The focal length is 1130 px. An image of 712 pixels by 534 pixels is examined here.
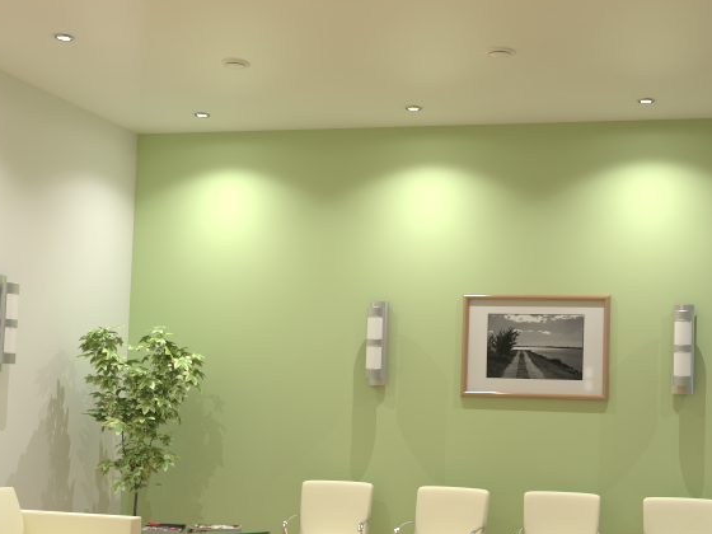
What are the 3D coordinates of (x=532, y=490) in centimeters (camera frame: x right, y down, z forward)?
(117, 148, 736)

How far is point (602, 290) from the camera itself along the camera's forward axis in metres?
7.37

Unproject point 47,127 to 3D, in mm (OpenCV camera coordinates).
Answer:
(-1968, -886, 7512)

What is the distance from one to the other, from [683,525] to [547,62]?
2.97 m

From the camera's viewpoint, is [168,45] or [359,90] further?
[359,90]

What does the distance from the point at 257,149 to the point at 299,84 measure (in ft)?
4.38

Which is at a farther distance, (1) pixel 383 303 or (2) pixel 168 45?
(1) pixel 383 303

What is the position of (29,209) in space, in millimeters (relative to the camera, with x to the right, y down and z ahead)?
(-2034, -356, 7316)

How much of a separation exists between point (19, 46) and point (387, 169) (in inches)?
101

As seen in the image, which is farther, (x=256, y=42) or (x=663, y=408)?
(x=663, y=408)

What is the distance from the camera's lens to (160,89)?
732cm

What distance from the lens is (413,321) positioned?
7.75m

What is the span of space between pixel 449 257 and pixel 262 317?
142 centimetres

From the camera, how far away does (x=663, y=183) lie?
24.0 ft

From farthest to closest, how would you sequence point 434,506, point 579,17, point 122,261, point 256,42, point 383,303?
point 122,261
point 383,303
point 434,506
point 256,42
point 579,17

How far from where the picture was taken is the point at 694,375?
23.3 ft

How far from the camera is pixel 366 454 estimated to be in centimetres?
774

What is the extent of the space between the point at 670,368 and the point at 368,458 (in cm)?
215

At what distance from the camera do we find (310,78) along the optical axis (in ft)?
22.5

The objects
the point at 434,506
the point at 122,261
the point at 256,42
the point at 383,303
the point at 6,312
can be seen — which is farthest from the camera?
the point at 122,261

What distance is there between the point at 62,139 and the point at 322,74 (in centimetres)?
196

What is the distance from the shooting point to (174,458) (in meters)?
8.20

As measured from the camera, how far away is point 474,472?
7492mm
